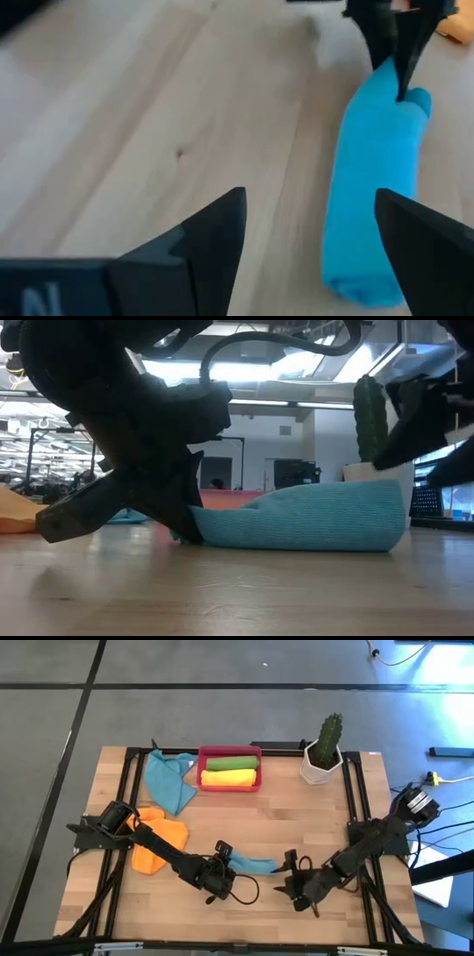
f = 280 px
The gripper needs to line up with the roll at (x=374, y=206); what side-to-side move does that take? right by 2.1cm
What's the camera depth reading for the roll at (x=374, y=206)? approx. 9.3cm
